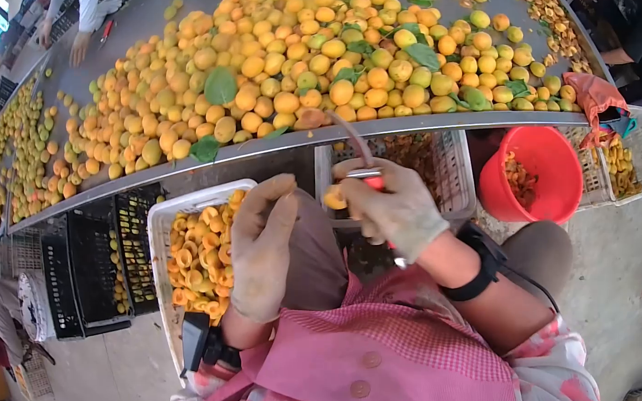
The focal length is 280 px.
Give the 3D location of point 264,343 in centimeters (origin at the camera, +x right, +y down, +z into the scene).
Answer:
(-6.7, 15.3, 27.6)

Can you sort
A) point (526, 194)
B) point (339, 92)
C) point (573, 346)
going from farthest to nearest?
point (526, 194)
point (339, 92)
point (573, 346)

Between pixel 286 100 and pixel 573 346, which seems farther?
pixel 286 100

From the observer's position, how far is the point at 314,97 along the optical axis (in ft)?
1.526

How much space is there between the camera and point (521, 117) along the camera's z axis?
414 millimetres

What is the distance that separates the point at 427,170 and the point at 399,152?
0.107m

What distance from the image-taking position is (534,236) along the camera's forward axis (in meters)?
0.356

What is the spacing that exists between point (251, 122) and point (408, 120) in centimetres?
27.9

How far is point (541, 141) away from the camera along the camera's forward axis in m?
0.613

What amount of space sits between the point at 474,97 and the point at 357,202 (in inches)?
12.60

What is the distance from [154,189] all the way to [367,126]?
888mm

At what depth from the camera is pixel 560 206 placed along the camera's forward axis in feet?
1.884

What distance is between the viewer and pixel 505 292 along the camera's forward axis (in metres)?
0.232

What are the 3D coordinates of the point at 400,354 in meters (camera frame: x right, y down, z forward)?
(0.071, 0.147, 0.232)

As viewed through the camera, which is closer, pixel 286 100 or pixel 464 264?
pixel 464 264

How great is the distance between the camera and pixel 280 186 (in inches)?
11.49

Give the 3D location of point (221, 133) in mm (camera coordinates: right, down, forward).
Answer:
(-179, -119, 475)

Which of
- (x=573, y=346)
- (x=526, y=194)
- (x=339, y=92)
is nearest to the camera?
(x=573, y=346)

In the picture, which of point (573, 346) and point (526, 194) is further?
point (526, 194)

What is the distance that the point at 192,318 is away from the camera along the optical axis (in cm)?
25.9

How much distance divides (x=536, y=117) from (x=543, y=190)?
0.463m

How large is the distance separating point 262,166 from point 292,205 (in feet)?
2.239

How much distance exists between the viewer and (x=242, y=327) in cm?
26.1
